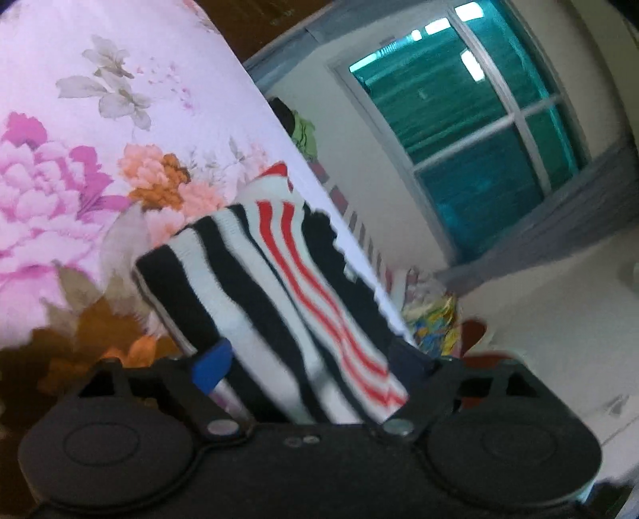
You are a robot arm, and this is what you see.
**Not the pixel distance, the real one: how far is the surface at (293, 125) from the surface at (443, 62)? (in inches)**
44.4 in

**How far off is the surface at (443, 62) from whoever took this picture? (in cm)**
142.8 cm

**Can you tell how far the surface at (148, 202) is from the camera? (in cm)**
15.1 cm

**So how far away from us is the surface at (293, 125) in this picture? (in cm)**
135.0 cm

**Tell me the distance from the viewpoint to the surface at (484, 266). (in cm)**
177.5 cm

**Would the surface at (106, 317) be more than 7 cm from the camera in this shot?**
yep

